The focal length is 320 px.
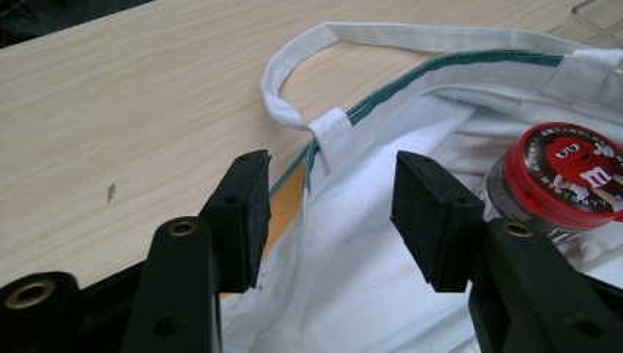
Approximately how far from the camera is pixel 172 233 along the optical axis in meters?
0.072

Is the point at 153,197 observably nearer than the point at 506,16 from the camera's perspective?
Yes

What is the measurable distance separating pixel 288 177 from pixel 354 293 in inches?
3.80

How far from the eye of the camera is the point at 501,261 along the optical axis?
66 mm

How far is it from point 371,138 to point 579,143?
4.77 inches

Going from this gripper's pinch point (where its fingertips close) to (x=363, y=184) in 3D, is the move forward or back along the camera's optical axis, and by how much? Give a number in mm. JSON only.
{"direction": "forward", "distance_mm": 84}

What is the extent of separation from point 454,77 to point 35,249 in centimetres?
31.7

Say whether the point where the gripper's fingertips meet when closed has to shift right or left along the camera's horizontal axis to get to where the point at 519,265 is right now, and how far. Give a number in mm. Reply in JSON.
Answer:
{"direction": "right", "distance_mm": 31}

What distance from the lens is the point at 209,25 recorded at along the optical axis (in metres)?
0.344

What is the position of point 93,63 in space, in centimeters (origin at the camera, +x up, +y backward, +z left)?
(11.2, -31.4, 21.7)

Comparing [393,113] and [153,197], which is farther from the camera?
[153,197]

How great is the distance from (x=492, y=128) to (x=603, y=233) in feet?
0.324

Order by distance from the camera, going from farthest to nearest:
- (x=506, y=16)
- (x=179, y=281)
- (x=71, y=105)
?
(x=506, y=16) > (x=71, y=105) > (x=179, y=281)

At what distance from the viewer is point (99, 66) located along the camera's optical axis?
1.025ft

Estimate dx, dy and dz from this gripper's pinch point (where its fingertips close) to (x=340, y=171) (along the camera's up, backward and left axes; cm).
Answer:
(0.5, -8.1, -0.7)

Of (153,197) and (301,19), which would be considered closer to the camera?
(153,197)

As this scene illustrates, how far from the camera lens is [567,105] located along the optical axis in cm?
21.5

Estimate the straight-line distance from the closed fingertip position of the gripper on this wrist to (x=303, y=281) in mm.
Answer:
99

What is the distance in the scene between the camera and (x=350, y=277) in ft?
0.720

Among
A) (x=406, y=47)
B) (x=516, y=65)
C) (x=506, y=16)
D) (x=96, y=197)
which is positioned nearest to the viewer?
(x=516, y=65)

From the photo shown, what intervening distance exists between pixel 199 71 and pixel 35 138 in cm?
15.0

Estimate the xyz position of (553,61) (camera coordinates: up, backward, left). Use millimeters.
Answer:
(72, -197, -151)

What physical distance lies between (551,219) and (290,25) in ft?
0.982

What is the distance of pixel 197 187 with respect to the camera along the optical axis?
253mm

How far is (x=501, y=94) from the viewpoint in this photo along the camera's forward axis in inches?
8.68

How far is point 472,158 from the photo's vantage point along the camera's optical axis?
0.257 meters

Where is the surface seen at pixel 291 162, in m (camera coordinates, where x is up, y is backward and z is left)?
(0.012, -0.265, 0.016)
